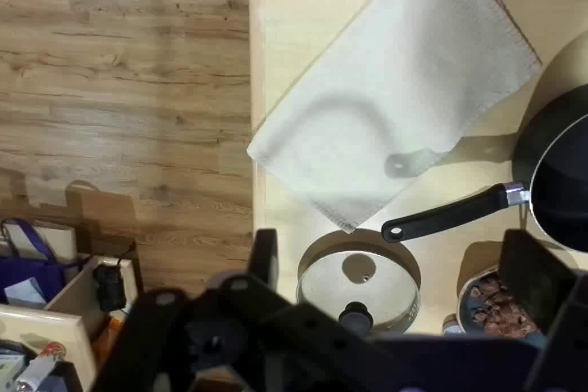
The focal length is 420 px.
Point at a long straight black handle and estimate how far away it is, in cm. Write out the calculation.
Location: (440, 219)
Endpoints: (383, 236), (507, 195)
Size in pixels = sqrt((507 - 383)**2 + (236 - 195)**2) = 131 px
Actual size ~ 16.7 cm
Distance = focal length * actual size / size in pixels = 420 * 16.7 / 131 = 53.5 cm
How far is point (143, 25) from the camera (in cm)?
131.9
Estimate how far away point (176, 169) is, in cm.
155.4
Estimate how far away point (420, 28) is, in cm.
51.2
